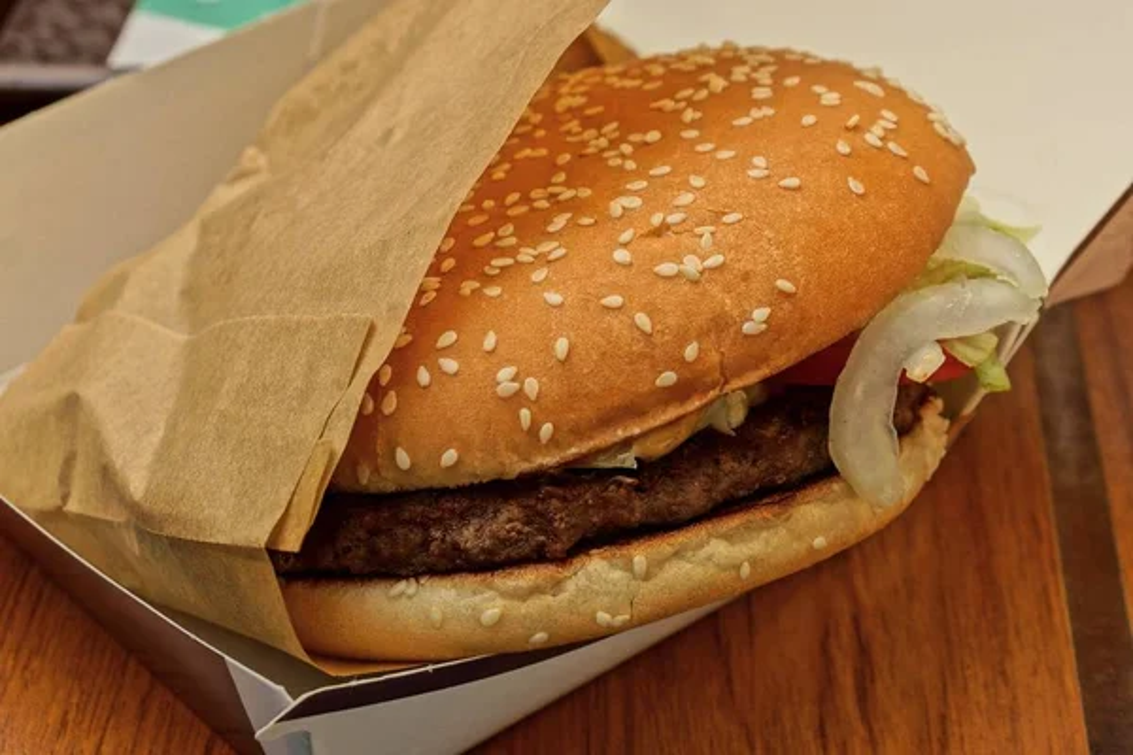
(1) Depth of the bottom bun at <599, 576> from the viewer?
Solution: 24.0 cm
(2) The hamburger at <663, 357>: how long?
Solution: 12.1 cm
